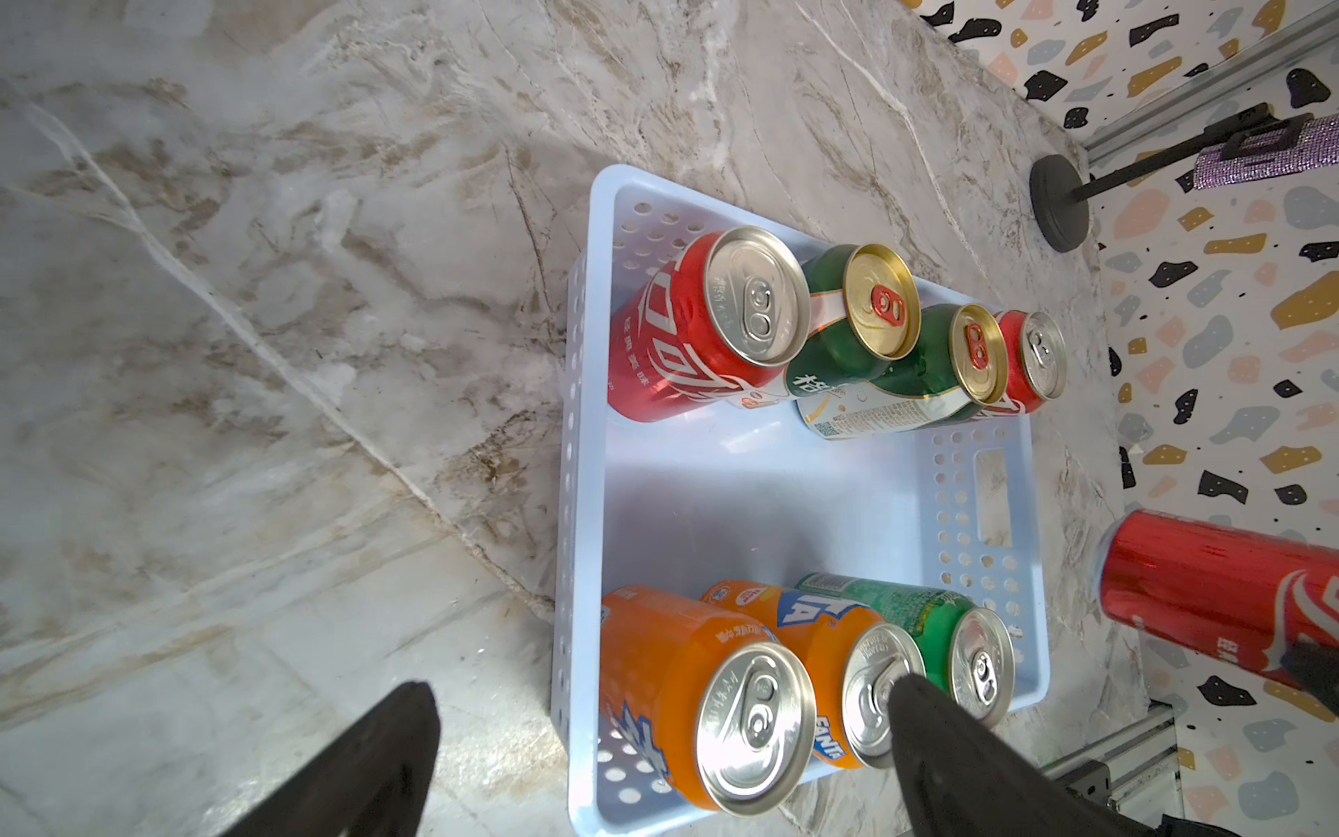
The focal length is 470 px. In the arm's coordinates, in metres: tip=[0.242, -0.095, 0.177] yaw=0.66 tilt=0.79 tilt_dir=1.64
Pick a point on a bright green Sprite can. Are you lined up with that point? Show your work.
Bright green Sprite can: pixel (959, 635)
Going straight down, the gripper lands at: (502, 594)
Error right in the image: about 0.192 m
Error up in the image: about -0.017 m
Image right, in the arm's axes = (cos(yaw), sin(yaw)) = (cos(0.66), sin(0.66)) = (0.790, 0.613)
Image up, in the arm's axes = (-sin(yaw), cos(yaw)) = (-0.613, 0.790)
Move = error right * image right + error up * image up = 0.192 * (0.790, 0.613) + (-0.017) * (-0.613, 0.790) = (0.162, 0.104) m
Target = tip + move = (0.242, -0.095) + (0.162, 0.104) = (0.404, 0.009) m
Length of the move = sqrt(0.162^2 + 0.104^2) = 0.193 m
Lined up (within 0.02 m)? 0.193 >= 0.02, so no
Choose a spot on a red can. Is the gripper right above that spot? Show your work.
Red can: pixel (708, 333)
Going straight down, the gripper lands at: (502, 594)
Error right in the image: about 0.050 m
Error up in the image: about 0.100 m
Image right, in the arm's axes = (cos(yaw), sin(yaw)) = (cos(0.66), sin(0.66)) = (0.790, 0.613)
Image up, in the arm's axes = (-sin(yaw), cos(yaw)) = (-0.613, 0.790)
Move = error right * image right + error up * image up = 0.050 * (0.790, 0.613) + 0.100 * (-0.613, 0.790) = (-0.022, 0.110) m
Target = tip + move = (0.242, -0.095) + (-0.022, 0.110) = (0.220, 0.015) m
Length of the move = sqrt((-0.022)^2 + 0.110^2) = 0.112 m
Lined up (within 0.02 m)? 0.112 >= 0.02, so no
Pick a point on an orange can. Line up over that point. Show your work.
Orange can: pixel (704, 690)
Going straight down, the gripper lands at: (502, 594)
Error right in the image: about 0.046 m
Error up in the image: about -0.019 m
Image right, in the arm's axes = (cos(yaw), sin(yaw)) = (cos(0.66), sin(0.66)) = (0.790, 0.613)
Image up, in the arm's axes = (-sin(yaw), cos(yaw)) = (-0.613, 0.790)
Move = error right * image right + error up * image up = 0.046 * (0.790, 0.613) + (-0.019) * (-0.613, 0.790) = (0.048, 0.013) m
Target = tip + move = (0.242, -0.095) + (0.048, 0.013) = (0.290, -0.082) m
Length of the move = sqrt(0.048^2 + 0.013^2) = 0.050 m
Lined up before the move (within 0.02 m)? 0.050 >= 0.02, so no
